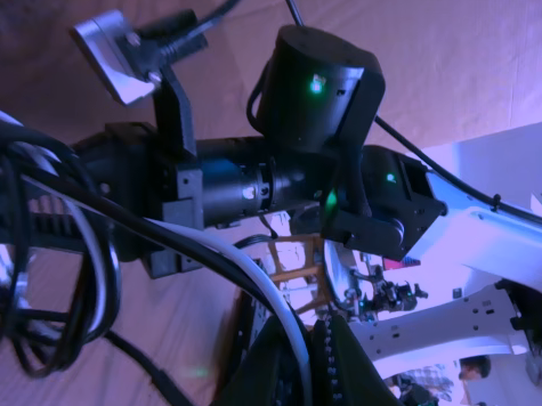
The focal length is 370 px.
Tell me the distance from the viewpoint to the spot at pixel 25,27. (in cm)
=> 30.7 centimeters.
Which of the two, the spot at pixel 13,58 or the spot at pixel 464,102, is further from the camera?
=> The spot at pixel 464,102.
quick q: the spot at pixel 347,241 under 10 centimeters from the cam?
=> No.
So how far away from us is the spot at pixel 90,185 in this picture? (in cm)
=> 18.0 centimeters.
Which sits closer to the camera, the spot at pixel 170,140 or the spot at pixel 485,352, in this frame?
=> The spot at pixel 170,140.
